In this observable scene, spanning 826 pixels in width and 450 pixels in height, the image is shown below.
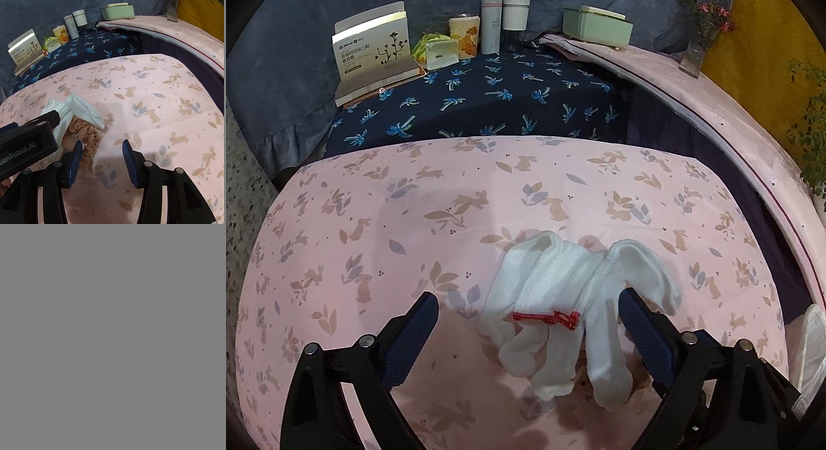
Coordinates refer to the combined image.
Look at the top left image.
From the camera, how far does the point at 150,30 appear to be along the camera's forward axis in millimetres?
327

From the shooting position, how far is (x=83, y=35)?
2.007ft

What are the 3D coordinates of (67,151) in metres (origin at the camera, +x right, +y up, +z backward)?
(-0.059, -0.053, -0.134)

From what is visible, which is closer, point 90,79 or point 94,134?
point 94,134

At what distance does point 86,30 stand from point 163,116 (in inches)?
31.12

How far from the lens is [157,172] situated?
0.219 ft

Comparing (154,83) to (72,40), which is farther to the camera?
(72,40)

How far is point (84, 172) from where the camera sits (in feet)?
0.375

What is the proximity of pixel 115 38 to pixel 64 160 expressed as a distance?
0.560 metres

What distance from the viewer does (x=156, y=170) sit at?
0.068 m

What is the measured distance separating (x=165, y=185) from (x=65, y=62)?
0.478 meters

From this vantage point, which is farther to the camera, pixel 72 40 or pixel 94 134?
pixel 72 40

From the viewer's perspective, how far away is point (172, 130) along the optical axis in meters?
0.129

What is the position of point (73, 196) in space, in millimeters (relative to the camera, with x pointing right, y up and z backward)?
(-44, -101, -96)

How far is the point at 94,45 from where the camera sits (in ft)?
1.399

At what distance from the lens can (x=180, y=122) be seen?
0.133 metres

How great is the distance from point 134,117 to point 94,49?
16.22 inches
